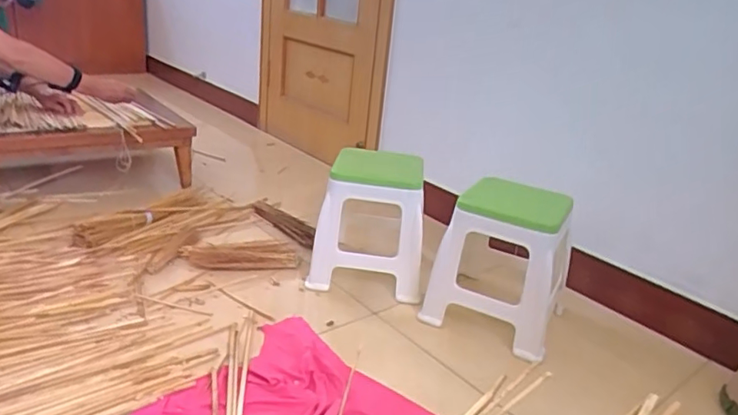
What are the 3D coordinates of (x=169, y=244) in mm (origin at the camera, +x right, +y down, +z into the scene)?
(-568, 104, 1585)

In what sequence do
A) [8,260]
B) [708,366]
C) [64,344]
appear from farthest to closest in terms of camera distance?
[8,260]
[708,366]
[64,344]

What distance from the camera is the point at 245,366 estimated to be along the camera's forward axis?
44.95 inches

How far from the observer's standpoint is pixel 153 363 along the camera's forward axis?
112.2 cm

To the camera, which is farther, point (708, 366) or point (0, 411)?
point (708, 366)

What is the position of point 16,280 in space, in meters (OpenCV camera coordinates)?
(-0.856, 0.178, 1.352)

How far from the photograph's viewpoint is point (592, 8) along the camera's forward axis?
833 mm

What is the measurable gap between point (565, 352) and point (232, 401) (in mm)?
773

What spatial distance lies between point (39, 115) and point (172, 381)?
1.136m

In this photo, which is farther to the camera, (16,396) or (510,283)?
(510,283)

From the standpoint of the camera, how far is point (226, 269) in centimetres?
149.1

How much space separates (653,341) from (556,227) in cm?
43.7

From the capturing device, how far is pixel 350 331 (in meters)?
1.303

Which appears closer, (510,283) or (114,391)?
(114,391)

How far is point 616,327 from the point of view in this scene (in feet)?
4.584

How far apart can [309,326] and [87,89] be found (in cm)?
109.3

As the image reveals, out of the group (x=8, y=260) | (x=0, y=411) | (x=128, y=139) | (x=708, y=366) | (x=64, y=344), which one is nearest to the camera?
(x=0, y=411)

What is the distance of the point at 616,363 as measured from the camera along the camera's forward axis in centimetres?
133.5

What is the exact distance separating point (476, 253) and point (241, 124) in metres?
1.657

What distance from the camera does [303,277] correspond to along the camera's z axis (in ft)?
4.990

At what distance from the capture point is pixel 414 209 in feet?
4.537

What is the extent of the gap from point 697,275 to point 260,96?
6.839 feet

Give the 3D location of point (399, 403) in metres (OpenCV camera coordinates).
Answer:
(0.059, 0.378, 1.075)
